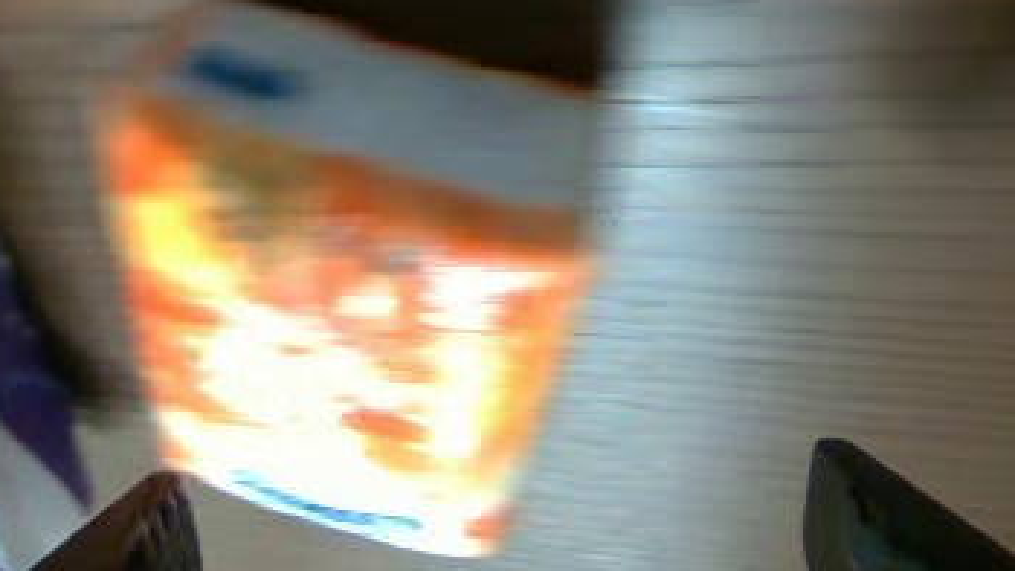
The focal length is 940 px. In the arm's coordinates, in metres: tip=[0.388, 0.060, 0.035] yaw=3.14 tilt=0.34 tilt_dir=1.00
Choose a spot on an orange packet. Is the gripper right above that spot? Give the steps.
Orange packet: pixel (349, 175)
Going straight down, the gripper lands at: (496, 415)
Gap right in the image ≈ -0.016 m
Gap up in the image ≈ 0.029 m
Image right, in the arm's axes = (cos(yaw), sin(yaw)) = (cos(3.14), sin(3.14)) = (-1.000, 0.002)
Image up, in the arm's axes = (-sin(yaw), cos(yaw)) = (-0.002, -1.000)
Move = gap right × image right + gap up × image up = -0.016 × (-1.000, 0.002) + 0.029 × (-0.002, -1.000) = (0.016, -0.029) m
Goal = tip + move = (0.388, 0.060) + (0.016, -0.029) = (0.404, 0.031) m
Distance to move = √(0.016² + (-0.029)²) = 0.033 m
Lined up (within 0.02 m)? 0.033 ≥ 0.02, so no
